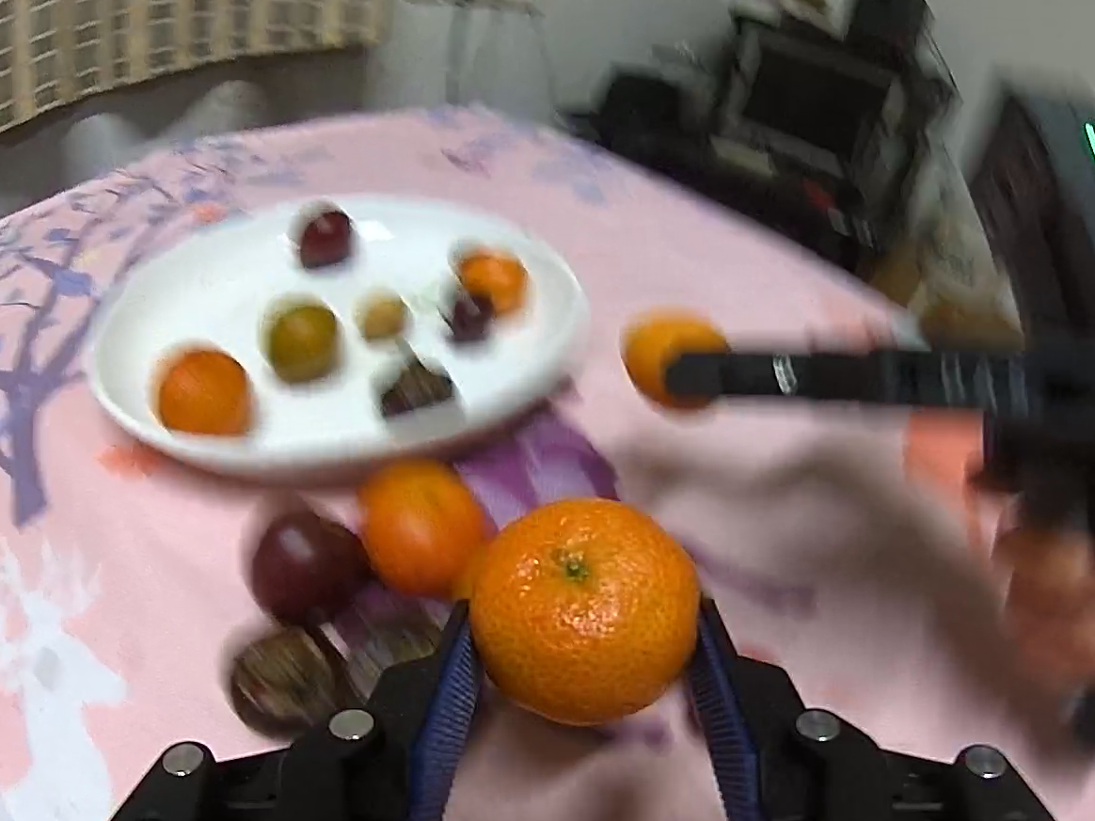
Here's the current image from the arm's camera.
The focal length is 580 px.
Prompt: I need the dark brown fruit located at (281, 683) at the stem-topped mandarin located at (584, 609). Do I move it left or right in the picture?
Response: right

Prompt: Direction check: does moving the white plate located at (215, 297) to the stem-topped mandarin located at (584, 609) mean going left or right in the image?
Response: right

Prompt: Keeping the stem-topped mandarin located at (584, 609) where it is, which way must the plum located at (305, 562) be moved to reach it, right or left?
Response: right

Prompt: In terms of width, is the stem-topped mandarin located at (584, 609) smaller than 0.7 inches? Write 1 for yes and 0 for no.
Response: 0

Prompt: Seen from the camera, does the plum located at (305, 562) have to move closer or farther to get over to the stem-topped mandarin located at (584, 609)?
Response: closer

